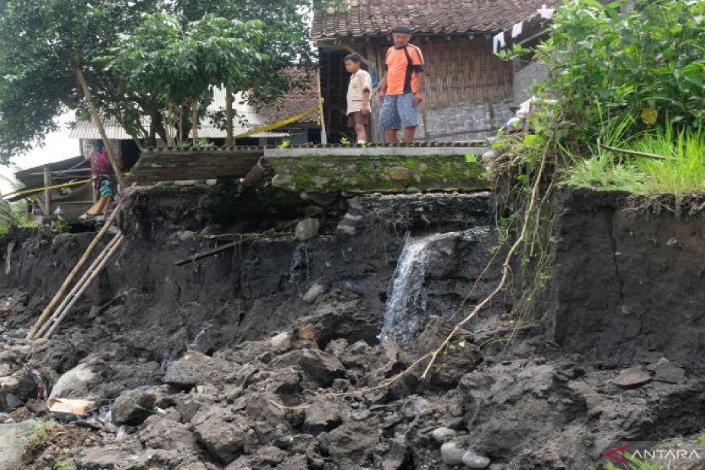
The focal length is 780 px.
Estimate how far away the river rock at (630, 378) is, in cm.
408.2
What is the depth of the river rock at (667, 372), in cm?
399.6
